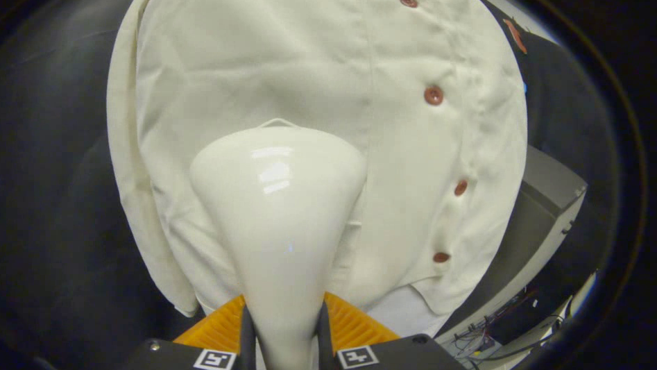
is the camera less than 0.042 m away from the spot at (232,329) No.
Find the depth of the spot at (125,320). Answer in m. 0.159
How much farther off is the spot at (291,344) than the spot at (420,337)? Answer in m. 0.024
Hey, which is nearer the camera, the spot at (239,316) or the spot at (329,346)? spot at (329,346)
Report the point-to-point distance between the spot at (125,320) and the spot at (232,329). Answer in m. 0.304
